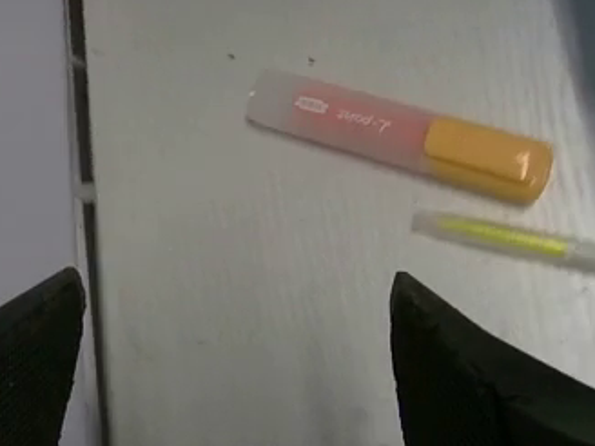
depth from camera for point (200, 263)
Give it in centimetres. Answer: The depth of point (200, 263) is 28.8 centimetres.
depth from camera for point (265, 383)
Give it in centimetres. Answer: The depth of point (265, 383) is 27.3 centimetres.
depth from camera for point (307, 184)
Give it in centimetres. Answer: The depth of point (307, 184) is 28.6 centimetres.
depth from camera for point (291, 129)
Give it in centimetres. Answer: The depth of point (291, 129) is 28.6 centimetres.
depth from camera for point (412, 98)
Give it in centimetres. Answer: The depth of point (412, 98) is 28.4 centimetres.
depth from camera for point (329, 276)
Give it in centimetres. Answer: The depth of point (329, 276) is 27.7 centimetres.
